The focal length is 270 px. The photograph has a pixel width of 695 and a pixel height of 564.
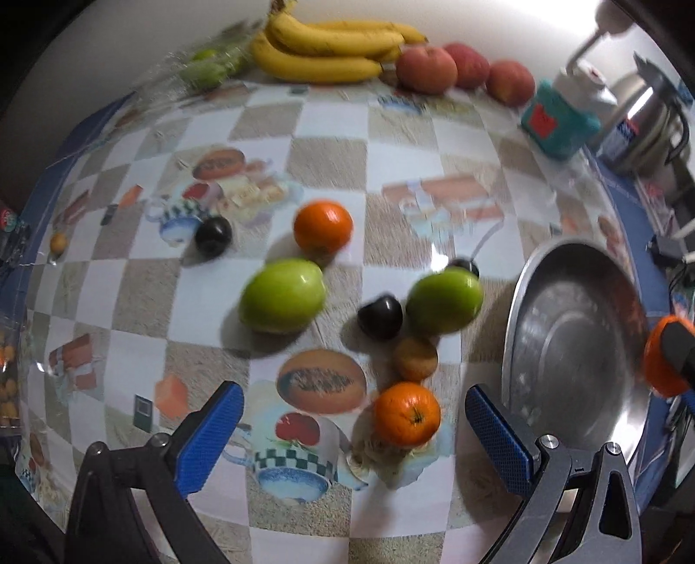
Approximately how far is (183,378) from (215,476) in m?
0.069

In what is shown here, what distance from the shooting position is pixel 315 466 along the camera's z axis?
13.9cm

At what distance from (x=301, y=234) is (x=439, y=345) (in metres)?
0.109

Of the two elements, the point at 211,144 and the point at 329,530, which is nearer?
the point at 329,530

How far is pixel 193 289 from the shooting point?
6.46 inches

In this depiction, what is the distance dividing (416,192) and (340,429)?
179mm

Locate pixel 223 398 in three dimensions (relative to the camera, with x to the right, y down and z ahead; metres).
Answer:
(-0.050, 0.037, 0.091)

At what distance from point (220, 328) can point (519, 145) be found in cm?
35.4

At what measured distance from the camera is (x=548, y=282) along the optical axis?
0.577ft

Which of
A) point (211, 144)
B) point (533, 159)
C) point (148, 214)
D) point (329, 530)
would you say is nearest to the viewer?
point (329, 530)

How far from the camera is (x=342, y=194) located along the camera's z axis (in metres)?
0.189

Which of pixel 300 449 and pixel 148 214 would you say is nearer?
pixel 300 449

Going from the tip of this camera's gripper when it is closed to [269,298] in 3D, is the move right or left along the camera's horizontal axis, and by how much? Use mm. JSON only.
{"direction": "left", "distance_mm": 42}

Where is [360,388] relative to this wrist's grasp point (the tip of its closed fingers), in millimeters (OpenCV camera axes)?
(5, 15, 24)

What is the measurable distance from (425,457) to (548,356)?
123 millimetres

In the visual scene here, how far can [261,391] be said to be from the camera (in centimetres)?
15.0

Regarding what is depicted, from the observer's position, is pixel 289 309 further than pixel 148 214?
No

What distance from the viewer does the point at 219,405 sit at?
86 mm

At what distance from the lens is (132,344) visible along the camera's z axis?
150mm

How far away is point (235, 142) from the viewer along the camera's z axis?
20.0 centimetres

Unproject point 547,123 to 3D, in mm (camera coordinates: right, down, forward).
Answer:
(239, -222, 202)

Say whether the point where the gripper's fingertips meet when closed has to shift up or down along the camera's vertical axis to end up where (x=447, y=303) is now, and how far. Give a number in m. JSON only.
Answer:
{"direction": "up", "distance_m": 0.036}

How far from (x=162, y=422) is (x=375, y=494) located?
0.151m

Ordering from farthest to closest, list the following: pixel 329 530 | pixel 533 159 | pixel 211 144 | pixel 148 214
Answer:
pixel 533 159 > pixel 211 144 > pixel 148 214 > pixel 329 530

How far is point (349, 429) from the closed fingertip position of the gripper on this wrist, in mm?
43

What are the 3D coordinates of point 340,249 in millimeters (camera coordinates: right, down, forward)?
(-7, -34, 161)

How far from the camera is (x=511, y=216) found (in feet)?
0.636
